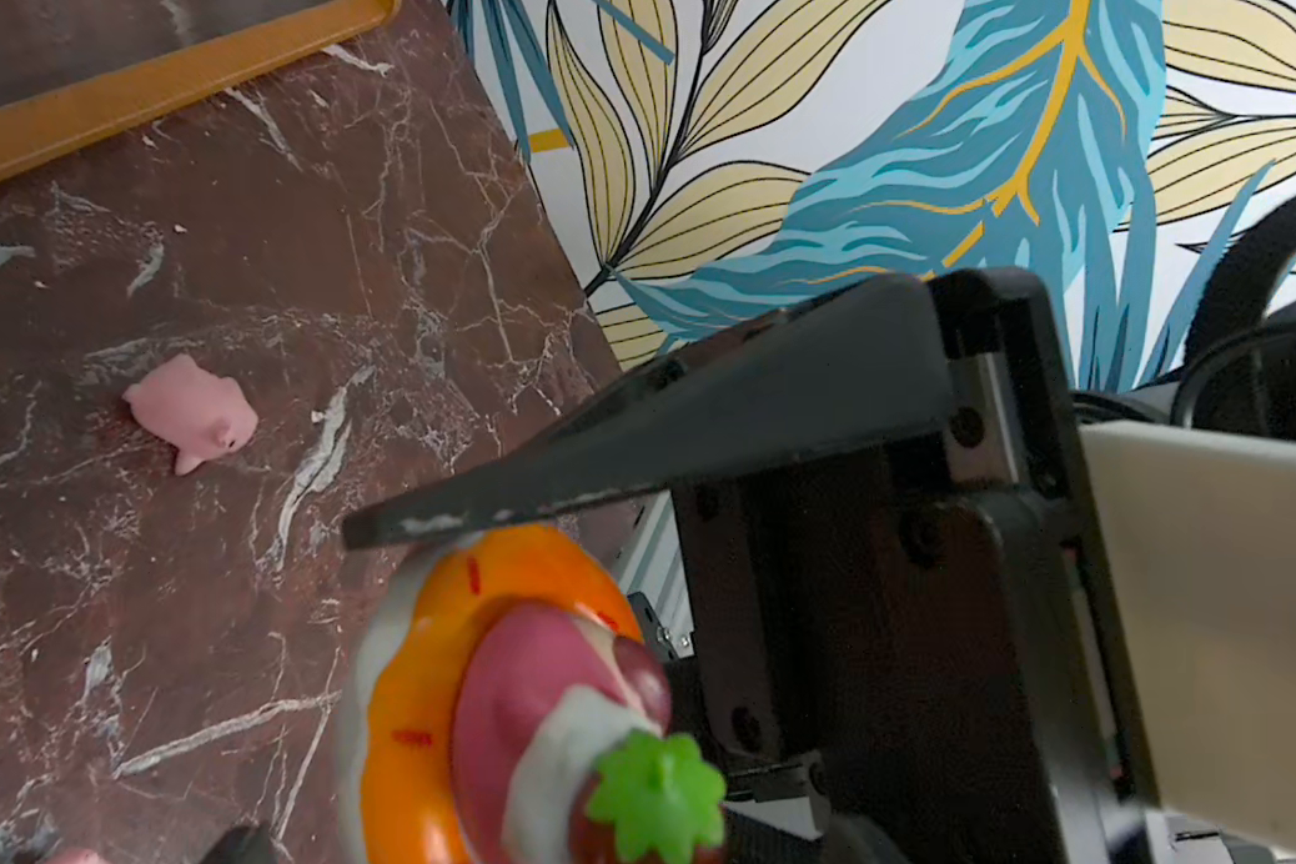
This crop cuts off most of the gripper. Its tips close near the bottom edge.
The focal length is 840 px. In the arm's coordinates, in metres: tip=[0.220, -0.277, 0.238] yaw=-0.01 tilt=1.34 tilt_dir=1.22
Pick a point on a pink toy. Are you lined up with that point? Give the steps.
Pink toy: at (517, 752)
Where the gripper would land, going straight down: (547, 856)
Offset right in the image ≈ -0.009 m
Offset up in the image ≈ 0.008 m
Image right, in the arm's axes = (cos(yaw), sin(yaw)) = (cos(-0.01), sin(-0.01)) = (1.000, -0.010)
Image up, in the arm's axes = (-sin(yaw), cos(yaw)) = (0.010, 1.000)
Move = offset right × image right + offset up × image up = -0.009 × (1.000, -0.010) + 0.008 × (0.010, 1.000) = (-0.009, 0.008) m
Goal = tip + move = (0.220, -0.277) + (-0.009, 0.008) = (0.211, -0.269) m
Length of the move = √((-0.009)² + 0.008²) = 0.012 m
Lined up (within 0.02 m)? 0.012 < 0.02, so yes
